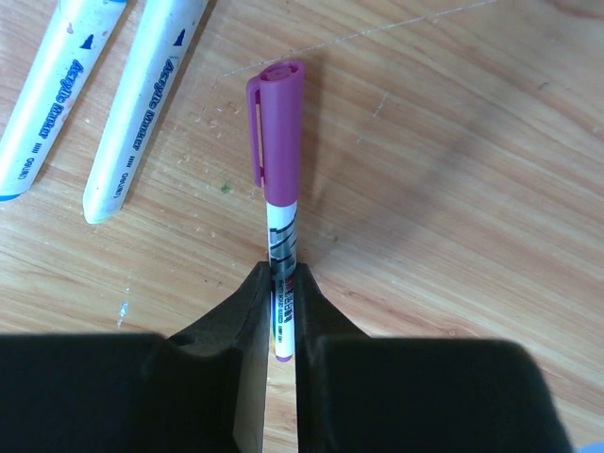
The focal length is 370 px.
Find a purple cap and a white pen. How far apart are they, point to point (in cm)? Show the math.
Purple cap: at (277, 89), depth ≈ 9.0 cm
White pen: at (168, 21), depth ≈ 8.7 cm
Difference in the image plane ≈ 3.0 cm
Depth difference = 9.0 - 8.7 = 0.3 cm
Distance = √(difference in the image plane² + depth difference²) = √(3.0² + 0.3²) = 3.0 cm
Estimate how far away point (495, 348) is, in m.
0.034
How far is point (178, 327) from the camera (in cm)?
19.5
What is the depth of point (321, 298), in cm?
10.5
